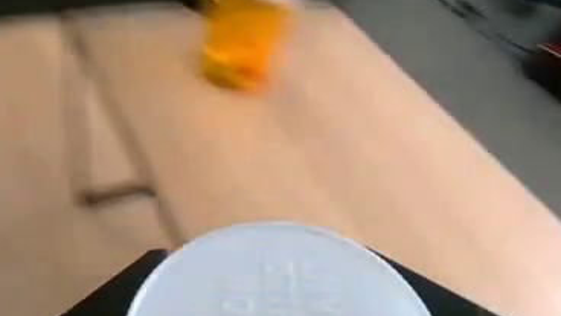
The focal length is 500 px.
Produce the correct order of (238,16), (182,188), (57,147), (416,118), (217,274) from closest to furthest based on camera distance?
(217,274) → (182,188) → (238,16) → (416,118) → (57,147)

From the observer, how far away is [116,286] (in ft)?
0.267

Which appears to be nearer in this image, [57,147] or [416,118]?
[416,118]

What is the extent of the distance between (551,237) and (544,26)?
3071mm

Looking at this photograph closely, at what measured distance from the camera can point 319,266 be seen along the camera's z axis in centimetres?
7.5

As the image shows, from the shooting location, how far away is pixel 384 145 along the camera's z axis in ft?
0.906

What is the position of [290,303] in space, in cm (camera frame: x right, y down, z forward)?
(0.1, 2.1, 7.0)

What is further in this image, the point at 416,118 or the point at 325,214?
the point at 416,118

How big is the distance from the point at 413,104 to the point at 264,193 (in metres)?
0.131

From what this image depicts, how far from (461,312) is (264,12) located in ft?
0.661

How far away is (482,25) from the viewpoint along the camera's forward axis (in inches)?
112.34

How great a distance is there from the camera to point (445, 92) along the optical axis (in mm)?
2246

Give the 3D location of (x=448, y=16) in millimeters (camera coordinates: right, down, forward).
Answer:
(888, -758, 2826)

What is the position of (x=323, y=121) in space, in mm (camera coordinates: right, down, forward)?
(22, -20, 276)

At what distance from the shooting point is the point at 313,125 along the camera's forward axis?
271 mm

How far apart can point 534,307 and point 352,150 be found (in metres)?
0.108

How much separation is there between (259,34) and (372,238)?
11.8 centimetres

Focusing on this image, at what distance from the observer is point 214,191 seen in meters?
0.218

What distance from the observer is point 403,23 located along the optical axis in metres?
2.597

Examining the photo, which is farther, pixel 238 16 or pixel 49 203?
pixel 49 203

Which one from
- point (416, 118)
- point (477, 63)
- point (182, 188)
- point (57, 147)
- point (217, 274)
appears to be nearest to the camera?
point (217, 274)

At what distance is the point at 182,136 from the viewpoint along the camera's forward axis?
23.7 cm

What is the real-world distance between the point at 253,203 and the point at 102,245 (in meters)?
0.172
